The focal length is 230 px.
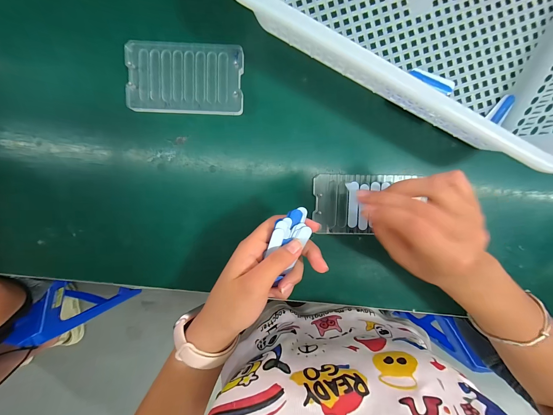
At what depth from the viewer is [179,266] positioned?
279 millimetres

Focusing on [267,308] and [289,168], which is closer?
[289,168]

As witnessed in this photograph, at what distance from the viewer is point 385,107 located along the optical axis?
26.1 cm

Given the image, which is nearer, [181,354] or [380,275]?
[181,354]

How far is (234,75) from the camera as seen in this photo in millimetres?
249

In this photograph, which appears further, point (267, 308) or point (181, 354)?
point (267, 308)

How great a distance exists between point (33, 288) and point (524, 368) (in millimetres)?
851

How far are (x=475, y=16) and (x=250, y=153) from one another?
11.31 inches

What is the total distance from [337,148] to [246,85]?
0.406 ft

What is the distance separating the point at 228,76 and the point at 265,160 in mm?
96

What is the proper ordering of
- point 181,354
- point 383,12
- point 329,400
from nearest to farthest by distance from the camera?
1. point 329,400
2. point 181,354
3. point 383,12

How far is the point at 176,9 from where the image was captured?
255 mm

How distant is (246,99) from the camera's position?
0.260 meters

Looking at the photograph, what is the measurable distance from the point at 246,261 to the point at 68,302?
4.022 ft

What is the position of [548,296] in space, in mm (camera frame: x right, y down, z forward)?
(333, 109, 285)

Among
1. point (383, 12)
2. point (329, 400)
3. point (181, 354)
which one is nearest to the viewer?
point (329, 400)

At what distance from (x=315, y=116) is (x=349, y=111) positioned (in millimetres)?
39

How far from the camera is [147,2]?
0.260m

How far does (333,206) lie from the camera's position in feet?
0.862

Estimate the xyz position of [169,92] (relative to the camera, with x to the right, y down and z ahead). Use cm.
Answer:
(-11.5, -12.4, 25.1)

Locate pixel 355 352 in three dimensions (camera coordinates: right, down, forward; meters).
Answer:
(0.069, 0.128, 0.206)

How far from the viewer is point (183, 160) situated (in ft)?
0.879

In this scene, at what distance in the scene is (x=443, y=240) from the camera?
0.164 meters
